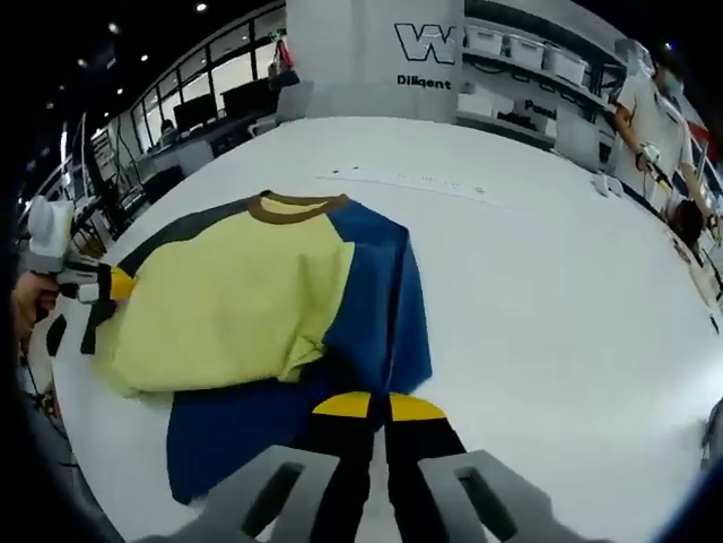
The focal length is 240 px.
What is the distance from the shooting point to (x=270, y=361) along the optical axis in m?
0.141

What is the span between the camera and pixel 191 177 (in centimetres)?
45.2

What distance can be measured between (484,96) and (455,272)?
203.9cm

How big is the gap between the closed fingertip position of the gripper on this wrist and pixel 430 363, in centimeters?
3.4

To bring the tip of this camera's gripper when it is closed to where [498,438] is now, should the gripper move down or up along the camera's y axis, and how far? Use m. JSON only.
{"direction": "down", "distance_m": 0.043}

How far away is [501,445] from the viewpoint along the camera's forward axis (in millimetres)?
110

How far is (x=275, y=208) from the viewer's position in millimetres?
274

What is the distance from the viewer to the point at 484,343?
15.9cm

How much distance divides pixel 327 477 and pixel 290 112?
90.18 inches

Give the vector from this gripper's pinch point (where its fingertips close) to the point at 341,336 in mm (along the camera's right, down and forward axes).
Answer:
(-31, -24, 8)

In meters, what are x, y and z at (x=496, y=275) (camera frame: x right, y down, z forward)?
(0.114, -0.007, 0.203)

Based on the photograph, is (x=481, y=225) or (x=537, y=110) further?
(x=537, y=110)

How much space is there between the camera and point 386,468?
10.5 centimetres

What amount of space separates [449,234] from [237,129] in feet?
7.428

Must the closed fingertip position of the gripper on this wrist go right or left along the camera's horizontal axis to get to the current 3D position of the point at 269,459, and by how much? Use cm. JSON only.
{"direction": "left", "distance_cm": 4.3}

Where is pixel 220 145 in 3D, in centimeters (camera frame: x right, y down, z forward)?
(-130.9, -117.0, 145.0)

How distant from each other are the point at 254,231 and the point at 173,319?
0.440 ft

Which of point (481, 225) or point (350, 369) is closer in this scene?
point (350, 369)

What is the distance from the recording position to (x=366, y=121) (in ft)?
2.234

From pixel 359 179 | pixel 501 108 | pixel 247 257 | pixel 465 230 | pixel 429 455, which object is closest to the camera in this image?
pixel 429 455

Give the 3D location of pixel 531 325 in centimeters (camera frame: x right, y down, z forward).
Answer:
(13.1, 3.5, 16.7)

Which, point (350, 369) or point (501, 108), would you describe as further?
point (501, 108)

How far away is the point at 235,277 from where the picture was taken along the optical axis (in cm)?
18.8

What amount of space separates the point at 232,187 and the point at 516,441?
0.512m

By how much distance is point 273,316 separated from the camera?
16.1 cm

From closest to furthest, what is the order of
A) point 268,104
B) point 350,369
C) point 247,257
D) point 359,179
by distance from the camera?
point 350,369 → point 247,257 → point 359,179 → point 268,104

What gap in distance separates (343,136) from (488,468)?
0.660m
